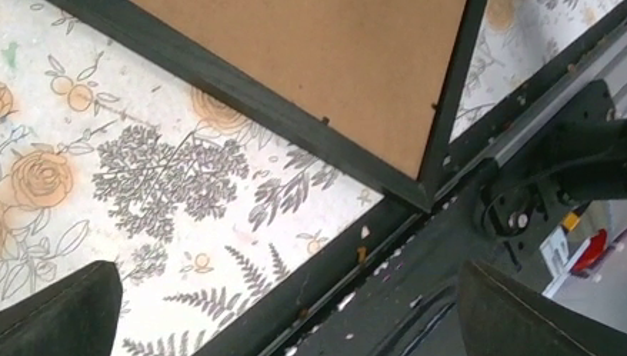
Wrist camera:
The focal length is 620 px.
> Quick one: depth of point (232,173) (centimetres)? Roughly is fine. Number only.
34
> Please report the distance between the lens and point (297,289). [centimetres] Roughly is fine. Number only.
36
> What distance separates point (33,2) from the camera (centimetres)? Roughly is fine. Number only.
28
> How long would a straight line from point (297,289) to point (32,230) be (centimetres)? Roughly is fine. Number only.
15
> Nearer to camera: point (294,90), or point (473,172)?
point (294,90)
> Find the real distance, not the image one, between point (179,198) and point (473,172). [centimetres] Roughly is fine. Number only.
23
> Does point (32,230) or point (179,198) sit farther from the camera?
point (179,198)
